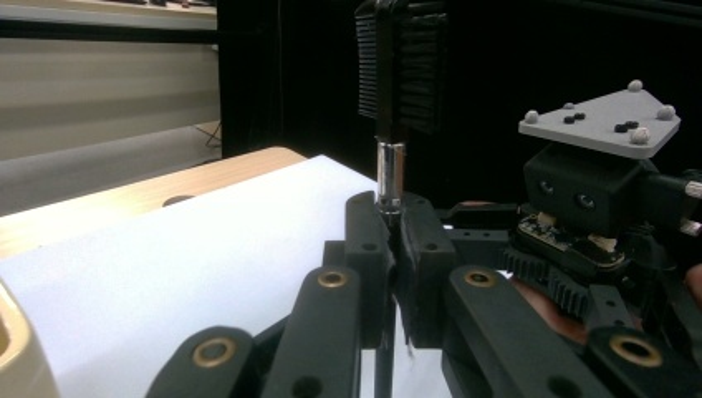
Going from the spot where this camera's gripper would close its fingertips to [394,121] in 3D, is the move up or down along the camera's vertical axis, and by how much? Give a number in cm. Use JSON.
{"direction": "up", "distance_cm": 2.5}

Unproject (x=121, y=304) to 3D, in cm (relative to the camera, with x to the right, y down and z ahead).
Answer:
(-18.7, 8.7, 29.1)

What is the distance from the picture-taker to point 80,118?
4.179 feet

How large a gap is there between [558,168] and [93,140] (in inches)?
63.07

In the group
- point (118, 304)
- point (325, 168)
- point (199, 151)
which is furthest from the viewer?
point (199, 151)

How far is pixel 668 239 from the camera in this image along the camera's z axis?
15.9cm

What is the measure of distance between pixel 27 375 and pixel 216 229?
25.8cm

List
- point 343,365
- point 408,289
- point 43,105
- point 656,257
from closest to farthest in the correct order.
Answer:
1. point 343,365
2. point 408,289
3. point 656,257
4. point 43,105

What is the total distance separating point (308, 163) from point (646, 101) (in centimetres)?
46.8

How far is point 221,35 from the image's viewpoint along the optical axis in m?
1.163

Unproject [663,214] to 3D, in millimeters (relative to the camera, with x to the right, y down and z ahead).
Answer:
(126, 7, 142)

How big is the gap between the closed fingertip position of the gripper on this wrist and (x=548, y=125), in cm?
10.0

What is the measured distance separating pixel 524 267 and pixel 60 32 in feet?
3.549

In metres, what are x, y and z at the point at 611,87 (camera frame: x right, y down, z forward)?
(0.615, -0.261, 0.834)

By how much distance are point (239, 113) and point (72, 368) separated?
4.088 ft

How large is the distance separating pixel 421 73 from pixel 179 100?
171.9cm

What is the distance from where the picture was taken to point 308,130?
1.417 m

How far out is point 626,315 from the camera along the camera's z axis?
5.19 inches

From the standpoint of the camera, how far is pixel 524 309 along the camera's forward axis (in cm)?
6.2

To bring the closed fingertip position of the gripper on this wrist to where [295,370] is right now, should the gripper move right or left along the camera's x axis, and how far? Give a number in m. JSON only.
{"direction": "left", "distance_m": 0.018}

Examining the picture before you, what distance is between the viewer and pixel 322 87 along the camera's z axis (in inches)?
51.55

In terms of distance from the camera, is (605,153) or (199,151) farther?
(199,151)

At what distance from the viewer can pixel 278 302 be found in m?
0.326

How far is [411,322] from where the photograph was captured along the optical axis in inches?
3.22

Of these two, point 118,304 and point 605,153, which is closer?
point 605,153

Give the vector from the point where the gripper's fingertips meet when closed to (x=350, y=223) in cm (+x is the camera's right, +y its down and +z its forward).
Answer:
(-1.1, 0.0, -2.1)

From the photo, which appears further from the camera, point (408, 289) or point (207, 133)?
point (207, 133)
